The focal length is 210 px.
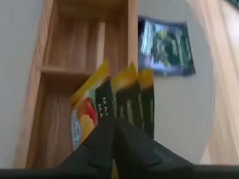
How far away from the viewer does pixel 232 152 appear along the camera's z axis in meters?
0.21

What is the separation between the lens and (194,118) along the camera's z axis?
0.21 metres

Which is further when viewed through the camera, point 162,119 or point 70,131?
point 162,119

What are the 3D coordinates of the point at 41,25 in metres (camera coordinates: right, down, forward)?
(-0.061, -0.050, 0.156)

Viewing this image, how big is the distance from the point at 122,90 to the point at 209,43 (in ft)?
0.52

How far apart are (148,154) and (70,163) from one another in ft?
0.08

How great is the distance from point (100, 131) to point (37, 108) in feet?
0.26

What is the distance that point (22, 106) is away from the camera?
178mm

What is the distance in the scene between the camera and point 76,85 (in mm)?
167

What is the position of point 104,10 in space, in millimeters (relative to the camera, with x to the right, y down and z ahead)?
(-14, -74, 195)

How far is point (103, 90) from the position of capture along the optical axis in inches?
5.41

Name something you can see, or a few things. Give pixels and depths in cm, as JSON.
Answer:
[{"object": "orange tea packet", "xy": [88, 112], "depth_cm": 14.2}]

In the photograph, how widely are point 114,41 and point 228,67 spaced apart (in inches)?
5.06

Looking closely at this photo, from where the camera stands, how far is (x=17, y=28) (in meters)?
0.20

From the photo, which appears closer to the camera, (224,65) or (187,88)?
(187,88)

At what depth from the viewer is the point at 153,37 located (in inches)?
8.73

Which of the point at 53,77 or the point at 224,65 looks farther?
the point at 224,65

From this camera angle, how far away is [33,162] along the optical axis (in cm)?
14.4
